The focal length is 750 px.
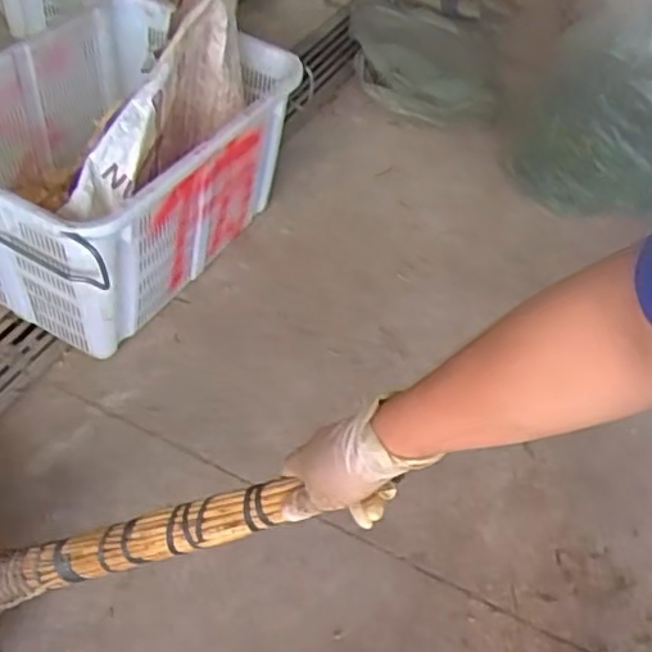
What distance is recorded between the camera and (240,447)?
1.23 metres

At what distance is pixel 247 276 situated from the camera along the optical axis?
4.820 feet

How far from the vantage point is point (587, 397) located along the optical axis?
0.40 meters

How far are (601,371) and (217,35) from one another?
100.0 cm

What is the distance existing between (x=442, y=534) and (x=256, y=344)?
481mm

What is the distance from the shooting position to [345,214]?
5.269 feet

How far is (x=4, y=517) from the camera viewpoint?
1083 mm

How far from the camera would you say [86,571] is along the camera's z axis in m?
0.75

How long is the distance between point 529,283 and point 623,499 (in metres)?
0.56

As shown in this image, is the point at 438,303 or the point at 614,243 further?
the point at 614,243

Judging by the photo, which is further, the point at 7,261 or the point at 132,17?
the point at 132,17

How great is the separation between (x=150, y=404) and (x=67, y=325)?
0.19 meters

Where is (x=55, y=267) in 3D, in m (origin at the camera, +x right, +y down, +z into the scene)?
(-0.406, -0.088, 1.102)

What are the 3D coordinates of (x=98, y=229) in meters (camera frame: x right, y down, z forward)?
(-0.317, -0.135, 1.023)

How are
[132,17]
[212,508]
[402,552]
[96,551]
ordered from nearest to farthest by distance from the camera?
[212,508] < [96,551] < [402,552] < [132,17]

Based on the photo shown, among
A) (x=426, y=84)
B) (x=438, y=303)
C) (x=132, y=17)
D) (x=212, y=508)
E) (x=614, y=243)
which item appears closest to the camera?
(x=212, y=508)

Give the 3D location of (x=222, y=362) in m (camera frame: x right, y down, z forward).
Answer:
(-0.188, 0.067, 1.345)

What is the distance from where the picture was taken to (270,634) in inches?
41.07

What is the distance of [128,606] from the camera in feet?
3.35

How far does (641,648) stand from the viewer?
1.11m

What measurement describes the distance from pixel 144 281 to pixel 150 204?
0.18m

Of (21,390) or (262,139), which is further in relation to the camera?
(262,139)

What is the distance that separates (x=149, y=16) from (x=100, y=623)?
1066 mm
